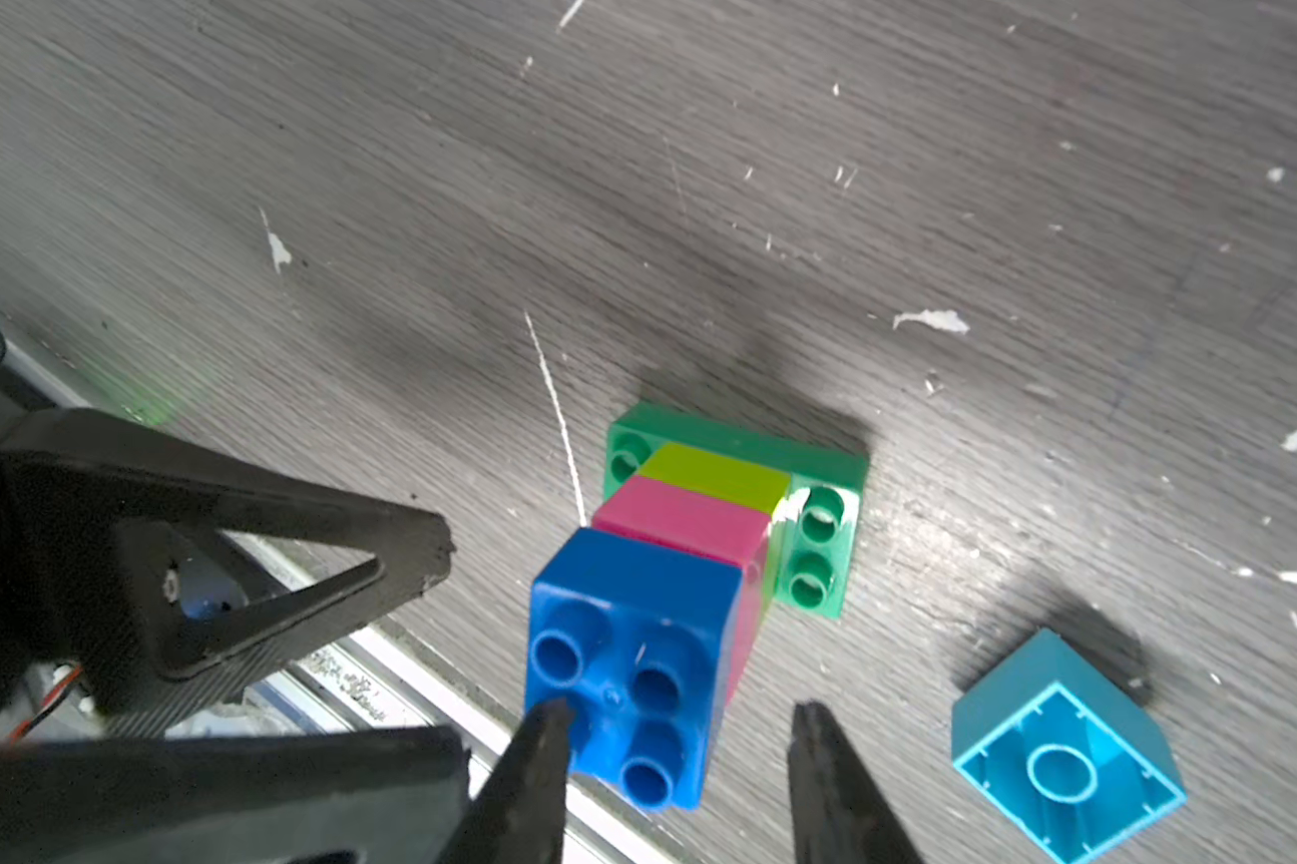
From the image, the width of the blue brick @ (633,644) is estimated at 34 millimeters.
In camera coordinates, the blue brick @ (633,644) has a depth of 111 millimeters.
